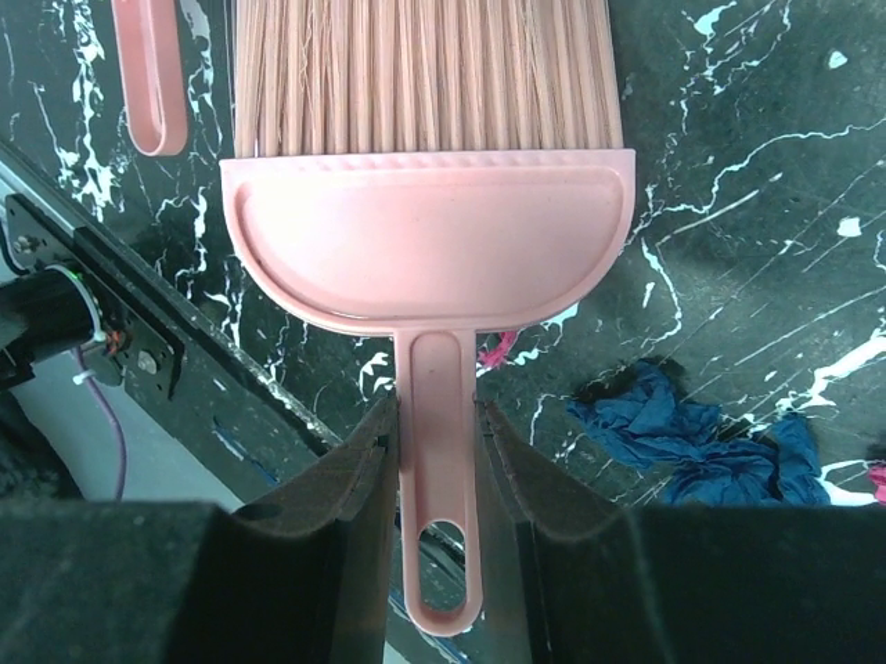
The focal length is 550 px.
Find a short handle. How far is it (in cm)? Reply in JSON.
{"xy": [435, 360], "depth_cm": 15.1}
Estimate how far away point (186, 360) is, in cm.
40.7
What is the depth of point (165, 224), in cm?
34.3
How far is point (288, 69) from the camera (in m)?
0.156
